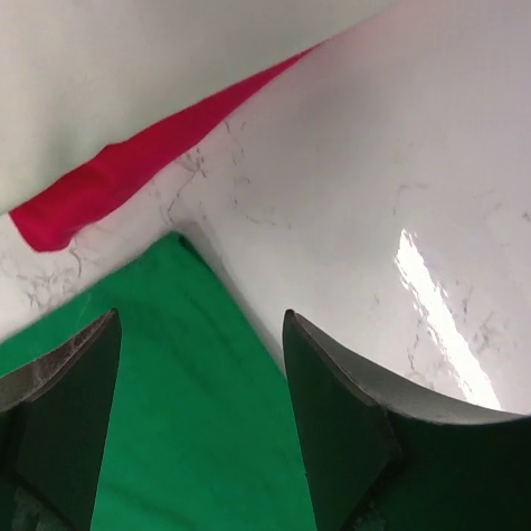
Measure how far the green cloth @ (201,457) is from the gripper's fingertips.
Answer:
around 0.094 metres
